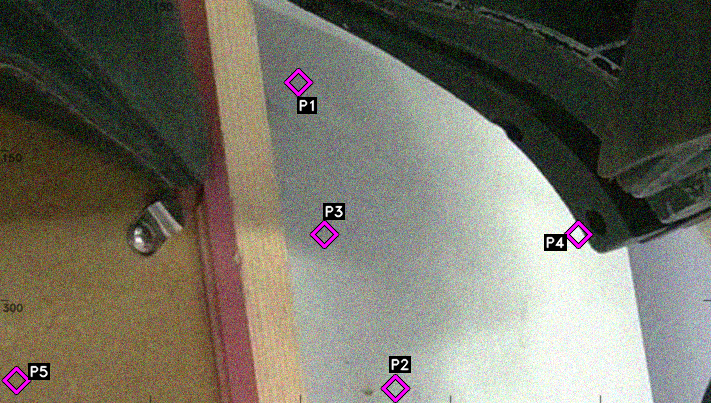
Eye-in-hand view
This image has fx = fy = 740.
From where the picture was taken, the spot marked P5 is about 0.118 m away.
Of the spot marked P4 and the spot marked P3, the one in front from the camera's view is the spot marked P3.
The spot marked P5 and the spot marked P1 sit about 0.118 m from each other.
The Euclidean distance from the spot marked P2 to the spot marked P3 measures 0.052 m.
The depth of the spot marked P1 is 0.211 m.
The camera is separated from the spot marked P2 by 0.216 m.
